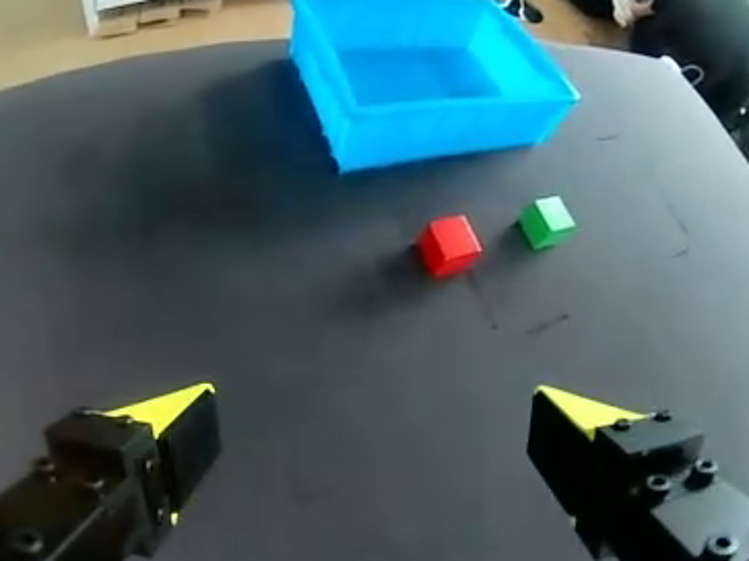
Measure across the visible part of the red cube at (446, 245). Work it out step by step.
Actual span ≈ 3.8 cm
Opposite edges: (423, 257), (473, 233)
Span in pixels = √((473 - 423)² + (257 - 233)²) = 55 px
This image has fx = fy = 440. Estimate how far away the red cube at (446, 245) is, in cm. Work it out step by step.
Depth = focal length · actual span / span in pixels = 440 · 3.8 / 55 = 30.4 cm
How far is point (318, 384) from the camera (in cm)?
25.1
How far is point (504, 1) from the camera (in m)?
1.97
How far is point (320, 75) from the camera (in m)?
0.32
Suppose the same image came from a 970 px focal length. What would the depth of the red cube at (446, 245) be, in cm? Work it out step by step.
Depth = focal length · actual span / span in pixels = 970 · 3.8 / 55 = 67.0 cm
